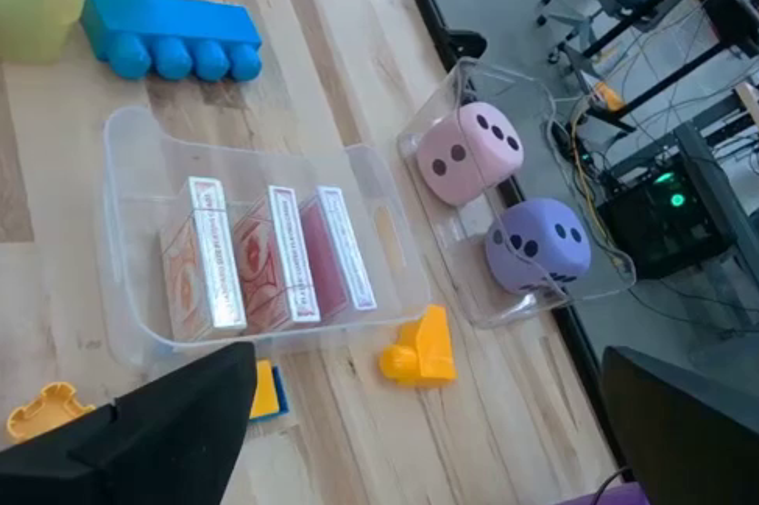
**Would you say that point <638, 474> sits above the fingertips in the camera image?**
no

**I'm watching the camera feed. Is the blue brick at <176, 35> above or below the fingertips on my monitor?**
above

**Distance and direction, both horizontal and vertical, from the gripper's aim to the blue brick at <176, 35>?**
16.6 cm to the left; 9.3 cm up

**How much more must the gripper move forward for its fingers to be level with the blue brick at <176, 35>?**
32.1 cm

